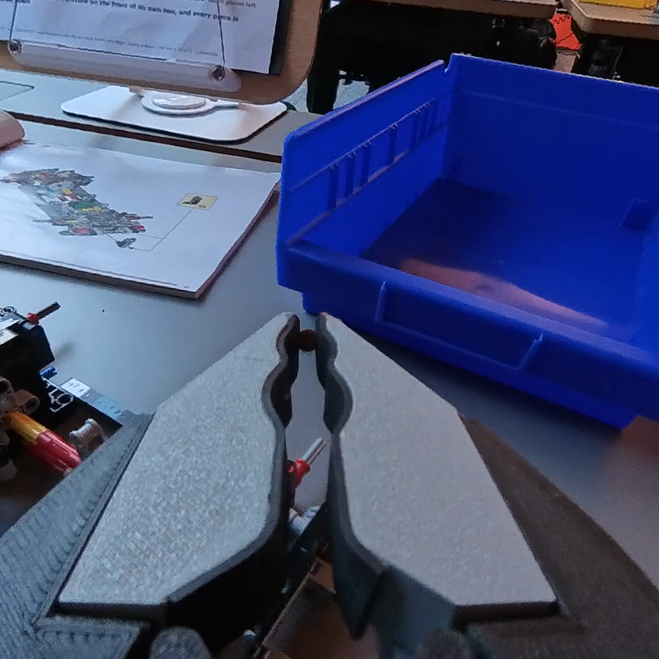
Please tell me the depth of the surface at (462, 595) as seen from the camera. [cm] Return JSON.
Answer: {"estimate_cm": 6.3}
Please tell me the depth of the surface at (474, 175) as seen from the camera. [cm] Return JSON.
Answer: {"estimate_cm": 49.5}
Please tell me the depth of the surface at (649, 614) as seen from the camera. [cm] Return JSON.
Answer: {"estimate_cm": 6.2}
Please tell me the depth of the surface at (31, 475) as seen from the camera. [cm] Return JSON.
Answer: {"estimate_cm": 20.5}
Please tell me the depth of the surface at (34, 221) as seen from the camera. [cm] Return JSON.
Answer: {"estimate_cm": 36.7}
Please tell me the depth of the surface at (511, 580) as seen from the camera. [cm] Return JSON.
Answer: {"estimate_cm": 6.6}
